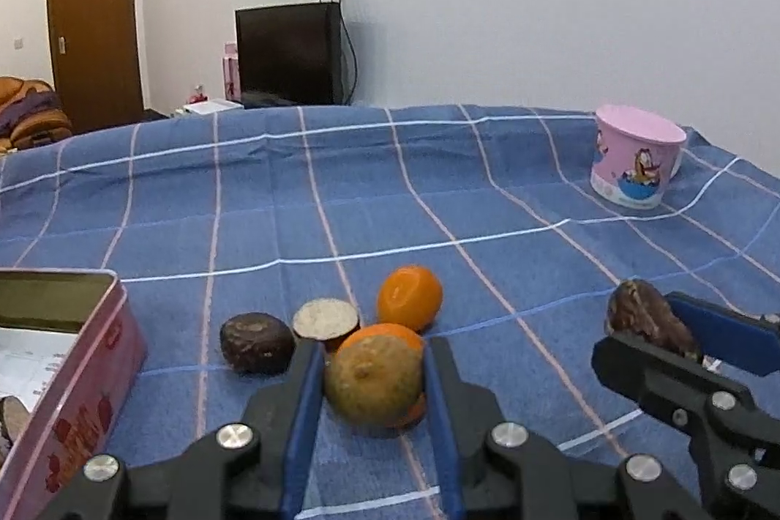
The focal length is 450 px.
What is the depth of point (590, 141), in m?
0.471
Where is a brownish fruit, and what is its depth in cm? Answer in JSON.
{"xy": [375, 376], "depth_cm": 10.8}
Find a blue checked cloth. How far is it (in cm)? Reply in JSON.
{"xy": [216, 217], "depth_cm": 36.2}
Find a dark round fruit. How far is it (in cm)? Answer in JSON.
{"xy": [257, 343], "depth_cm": 20.1}
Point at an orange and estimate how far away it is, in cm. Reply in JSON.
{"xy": [407, 300], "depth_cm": 23.1}
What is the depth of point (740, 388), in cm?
8.2
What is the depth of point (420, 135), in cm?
44.3
